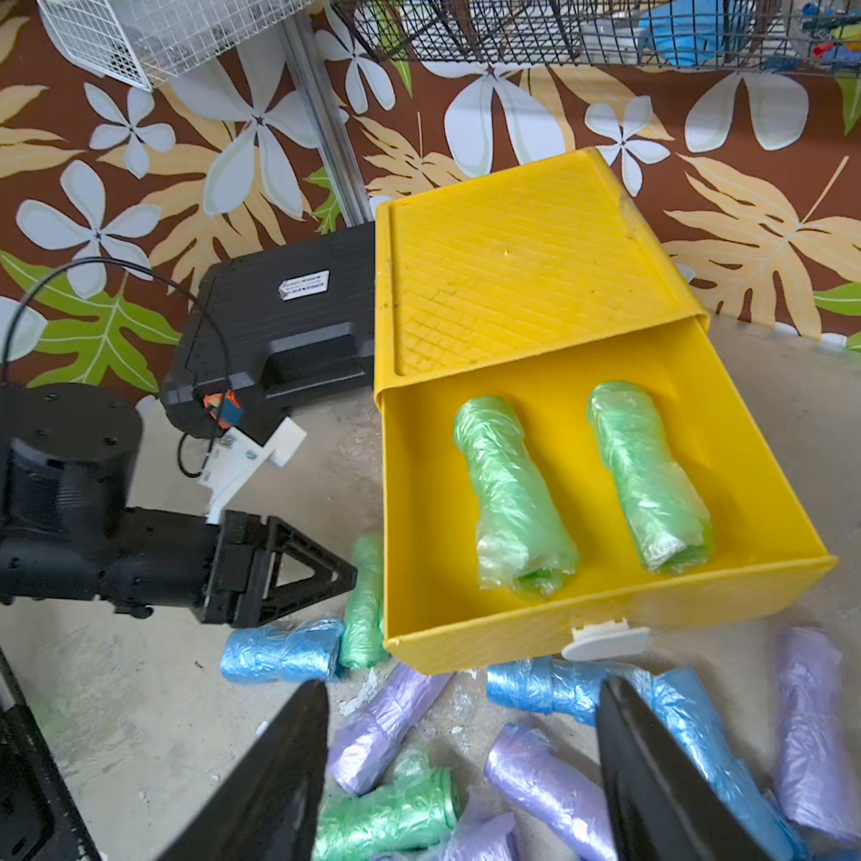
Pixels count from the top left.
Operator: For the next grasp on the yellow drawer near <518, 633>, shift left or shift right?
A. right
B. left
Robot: A. right
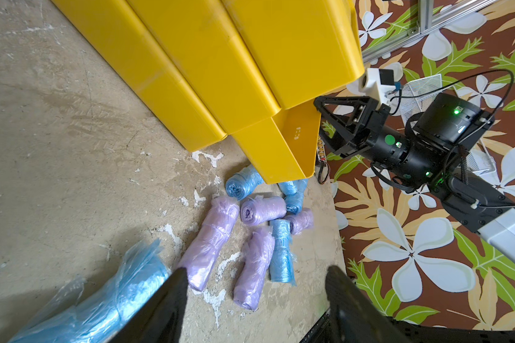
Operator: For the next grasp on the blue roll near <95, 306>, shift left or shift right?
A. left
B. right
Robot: A. left
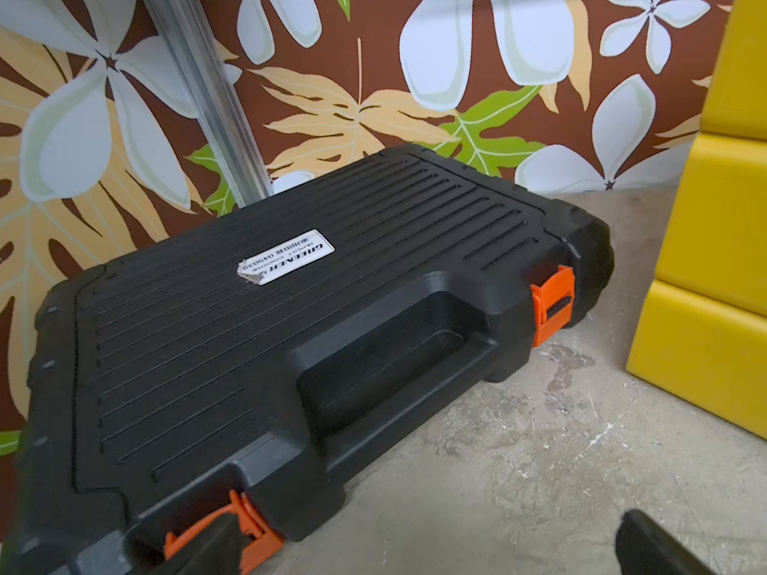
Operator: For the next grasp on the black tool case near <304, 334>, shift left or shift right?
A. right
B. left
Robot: B. left
